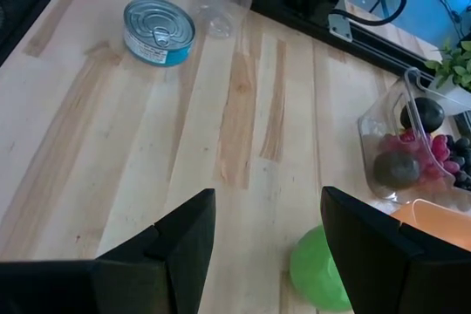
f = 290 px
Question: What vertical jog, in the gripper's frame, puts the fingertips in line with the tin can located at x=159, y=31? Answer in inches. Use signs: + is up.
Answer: 2.9

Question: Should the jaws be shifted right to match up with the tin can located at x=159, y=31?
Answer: No

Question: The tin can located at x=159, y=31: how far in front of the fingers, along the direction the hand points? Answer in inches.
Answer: 10.8

